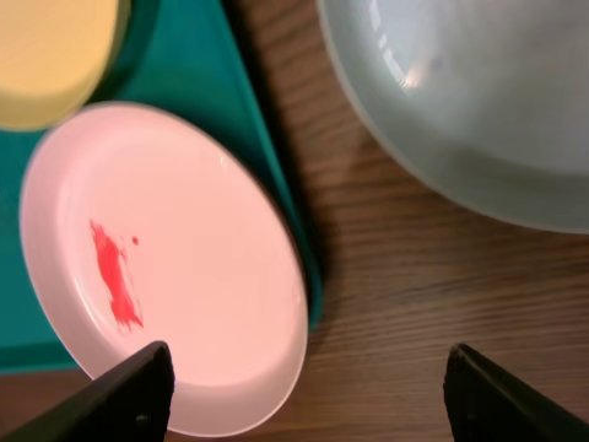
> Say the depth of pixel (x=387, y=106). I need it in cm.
15.7
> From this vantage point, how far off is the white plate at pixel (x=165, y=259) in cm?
23.2
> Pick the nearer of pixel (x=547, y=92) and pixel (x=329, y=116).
pixel (x=547, y=92)
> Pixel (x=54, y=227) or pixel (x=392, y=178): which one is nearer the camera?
pixel (x=392, y=178)
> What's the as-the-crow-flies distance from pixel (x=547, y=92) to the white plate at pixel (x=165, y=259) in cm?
20.2
